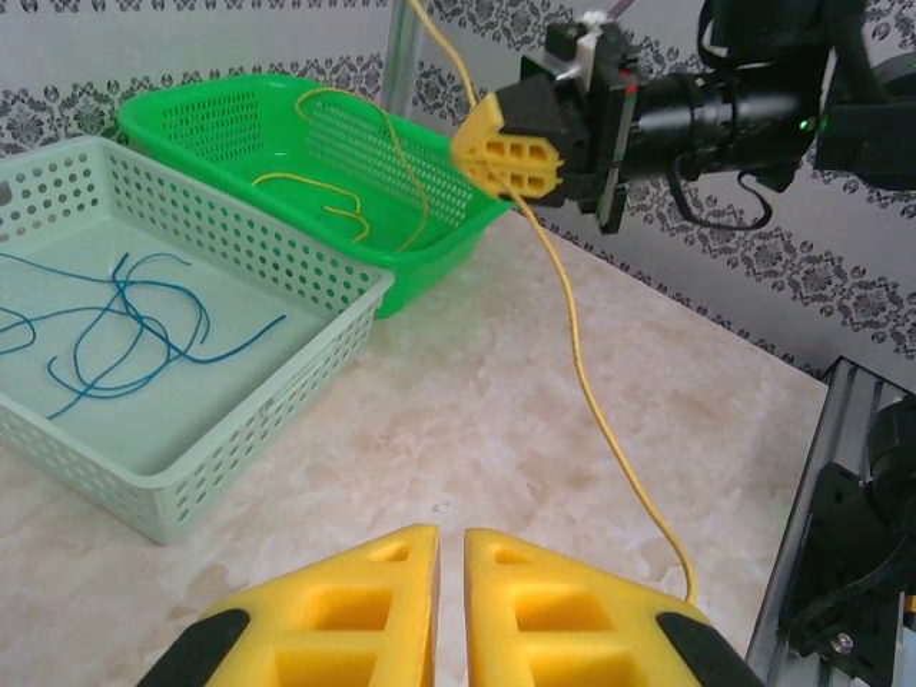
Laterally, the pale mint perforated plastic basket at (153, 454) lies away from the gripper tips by two hundred four millimetres left.
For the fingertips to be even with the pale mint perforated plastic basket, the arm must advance two hundred forty-one millimetres.
